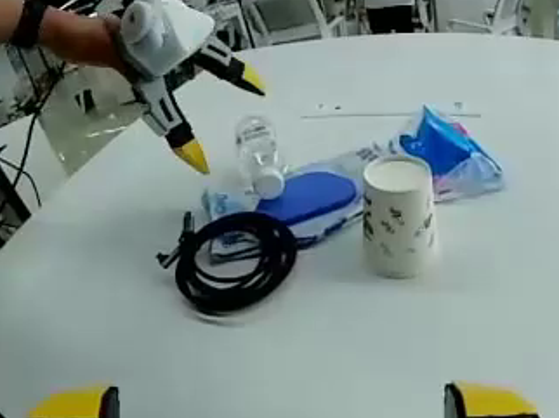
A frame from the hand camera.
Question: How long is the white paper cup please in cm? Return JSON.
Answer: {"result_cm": 9.5}

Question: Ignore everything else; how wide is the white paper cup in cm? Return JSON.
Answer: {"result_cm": 5.4}

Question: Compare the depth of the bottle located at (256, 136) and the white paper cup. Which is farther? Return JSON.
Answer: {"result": "bottle"}

